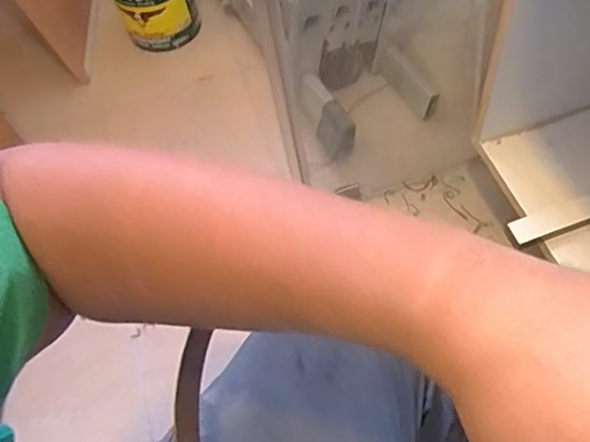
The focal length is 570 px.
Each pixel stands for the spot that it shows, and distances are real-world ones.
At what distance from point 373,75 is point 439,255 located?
1024 mm

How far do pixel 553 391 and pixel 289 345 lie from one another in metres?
0.357

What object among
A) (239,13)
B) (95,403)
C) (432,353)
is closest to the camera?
(432,353)

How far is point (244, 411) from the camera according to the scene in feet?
1.542

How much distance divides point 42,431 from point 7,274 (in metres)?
0.694

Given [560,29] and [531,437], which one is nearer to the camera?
[531,437]

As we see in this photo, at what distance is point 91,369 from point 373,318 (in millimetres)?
794

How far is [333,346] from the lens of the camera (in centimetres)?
48.9

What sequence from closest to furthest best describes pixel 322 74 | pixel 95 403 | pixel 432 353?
pixel 432 353, pixel 95 403, pixel 322 74

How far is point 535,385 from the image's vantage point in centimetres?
15.5

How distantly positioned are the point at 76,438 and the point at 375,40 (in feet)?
2.774

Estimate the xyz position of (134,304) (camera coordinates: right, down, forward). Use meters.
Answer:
(-0.078, 0.041, 0.286)

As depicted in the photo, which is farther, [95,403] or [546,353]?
[95,403]

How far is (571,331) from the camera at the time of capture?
16.0 cm

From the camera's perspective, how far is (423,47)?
1029 mm

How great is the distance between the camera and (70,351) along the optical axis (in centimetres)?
88.8

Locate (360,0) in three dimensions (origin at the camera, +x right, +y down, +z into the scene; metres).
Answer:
(0.118, -0.393, 0.983)

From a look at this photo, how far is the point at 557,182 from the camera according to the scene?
77.1 centimetres

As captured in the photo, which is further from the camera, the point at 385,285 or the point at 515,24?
the point at 515,24

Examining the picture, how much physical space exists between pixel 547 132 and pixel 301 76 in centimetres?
43.4

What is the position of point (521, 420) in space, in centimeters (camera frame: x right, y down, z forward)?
(6.2, 5.5, 15.4)

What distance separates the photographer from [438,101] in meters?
1.040

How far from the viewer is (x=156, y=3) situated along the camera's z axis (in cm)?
117.4
